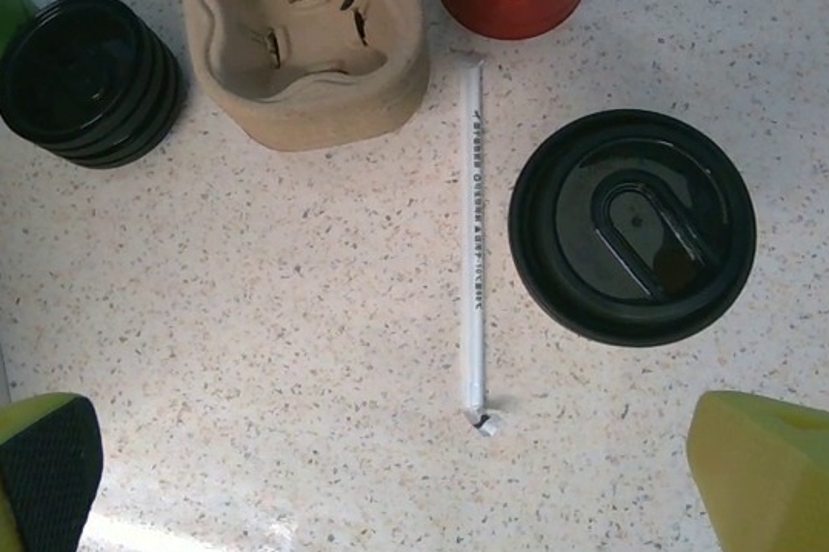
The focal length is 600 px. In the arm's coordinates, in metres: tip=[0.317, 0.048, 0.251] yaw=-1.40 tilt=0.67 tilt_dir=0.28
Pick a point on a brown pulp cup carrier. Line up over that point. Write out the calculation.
Brown pulp cup carrier: at (305, 14)
Going straight down, the gripper lands at: (424, 350)
Error right in the image ≈ -0.056 m
Error up in the image ≈ 0.170 m
Image right, in the arm's axes = (cos(yaw), sin(yaw)) = (cos(-1.40), sin(-1.40)) = (0.170, -0.985)
Image up, in the arm's axes = (-sin(yaw), cos(yaw)) = (0.985, 0.170)
Move = error right × image right + error up × image up = -0.056 × (0.170, -0.985) + 0.170 × (0.985, 0.170) = (0.158, 0.084) m
Target = tip + move = (0.317, 0.048) + (0.158, 0.084) = (0.475, 0.132) m
Distance to move = √(0.158² + 0.084²) = 0.179 m
Lined up to begin with (within 0.02 m)? 0.179 ≥ 0.02, so no
